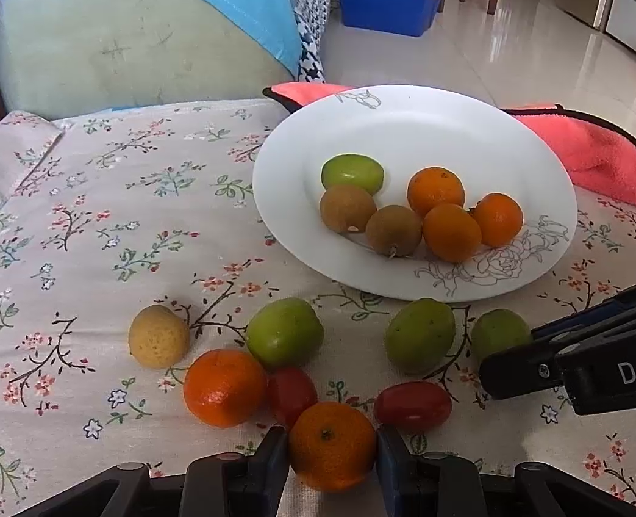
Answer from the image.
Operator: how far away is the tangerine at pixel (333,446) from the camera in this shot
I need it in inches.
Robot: about 5.2 in
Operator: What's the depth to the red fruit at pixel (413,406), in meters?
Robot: about 0.165 m
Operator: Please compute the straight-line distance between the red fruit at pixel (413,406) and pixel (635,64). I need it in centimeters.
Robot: about 262.6 cm
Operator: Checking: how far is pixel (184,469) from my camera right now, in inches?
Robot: about 6.4 in
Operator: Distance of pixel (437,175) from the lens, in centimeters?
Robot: about 24.6 cm
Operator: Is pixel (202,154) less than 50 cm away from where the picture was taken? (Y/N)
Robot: Y
